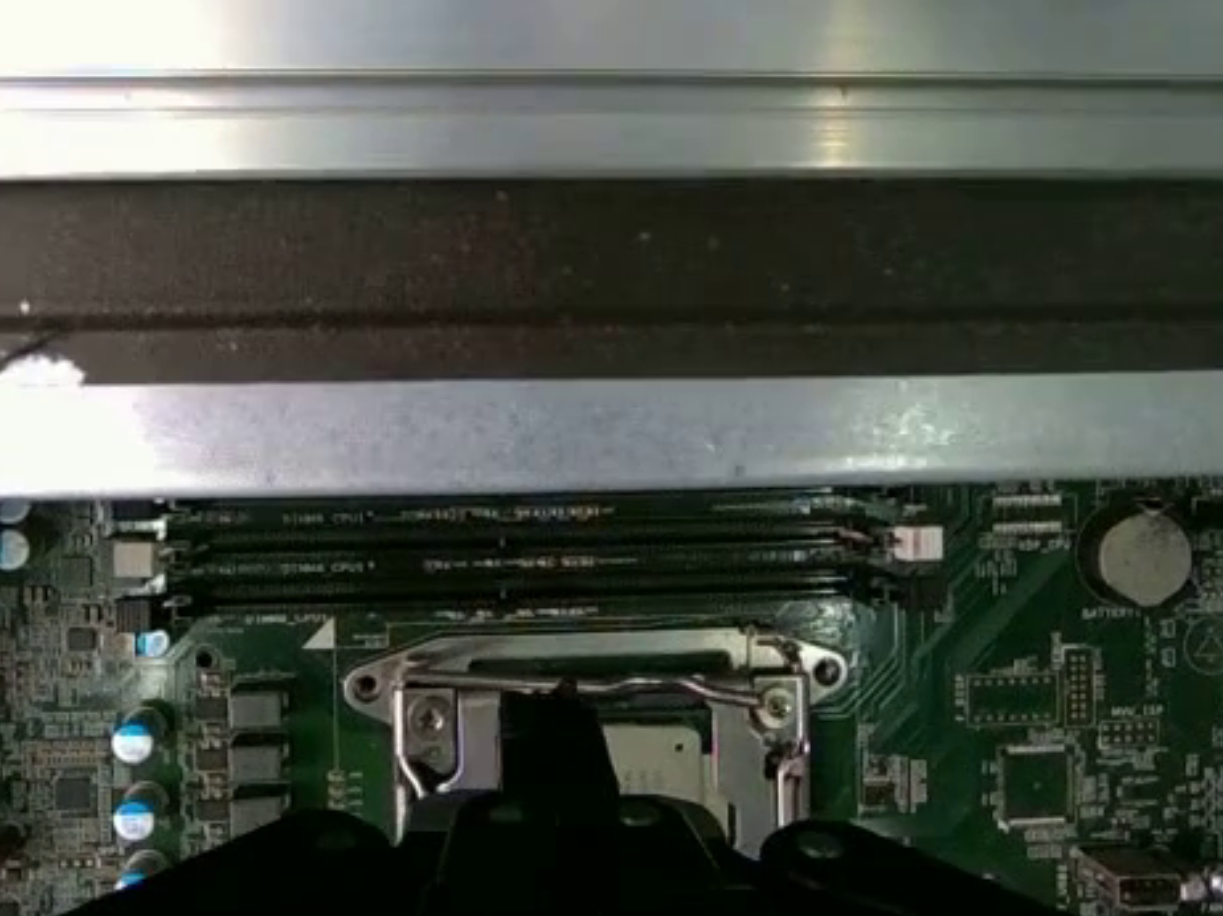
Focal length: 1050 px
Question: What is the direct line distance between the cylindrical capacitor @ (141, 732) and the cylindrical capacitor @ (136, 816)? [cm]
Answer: 1.6 cm

